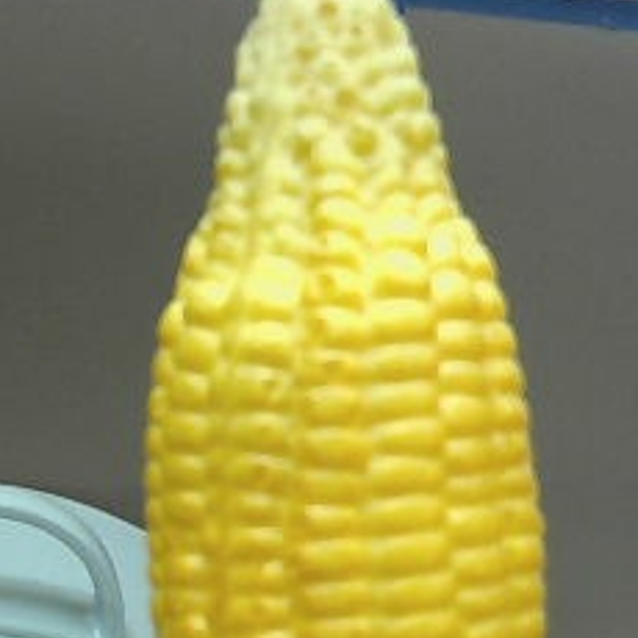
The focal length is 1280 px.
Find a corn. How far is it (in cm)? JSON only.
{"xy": [339, 464], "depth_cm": 12.7}
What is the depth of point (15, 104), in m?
0.392
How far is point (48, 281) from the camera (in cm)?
40.7
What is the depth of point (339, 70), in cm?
13.3
